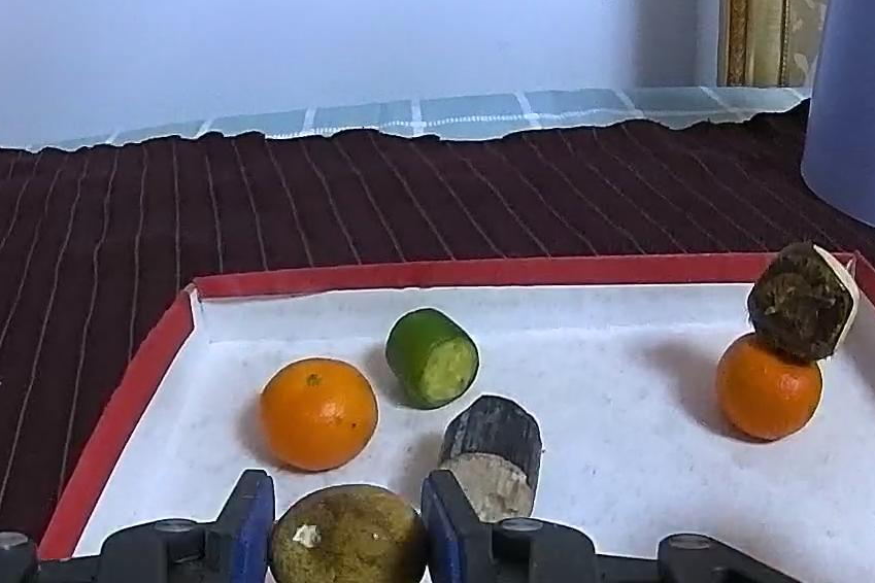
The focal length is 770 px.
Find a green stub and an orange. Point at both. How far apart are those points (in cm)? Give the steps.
Green stub: pixel (433, 346), depth ≈ 28.7 cm
Orange: pixel (320, 415), depth ≈ 26.2 cm
Gap in the image plane ≈ 4.7 cm
Depth gap = 28.7 − 26.2 = 2.5 cm
Straight-line distance = √(gap in the image plane² + depth gap²) = √(4.7² + 2.5²) = 5.3 cm
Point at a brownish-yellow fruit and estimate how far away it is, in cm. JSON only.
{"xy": [347, 552], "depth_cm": 12.3}
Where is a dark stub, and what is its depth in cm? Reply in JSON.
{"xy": [492, 456], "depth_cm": 22.9}
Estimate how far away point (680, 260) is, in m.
0.311
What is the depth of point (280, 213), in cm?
46.5
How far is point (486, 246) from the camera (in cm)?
40.7
